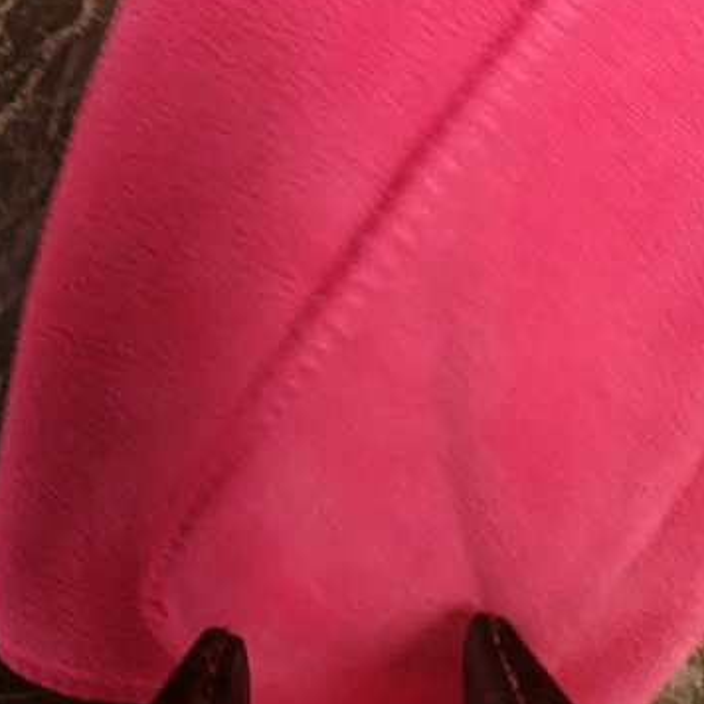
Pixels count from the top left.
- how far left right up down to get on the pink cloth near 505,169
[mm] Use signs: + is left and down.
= -19, -67
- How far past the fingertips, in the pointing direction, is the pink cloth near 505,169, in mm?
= 24
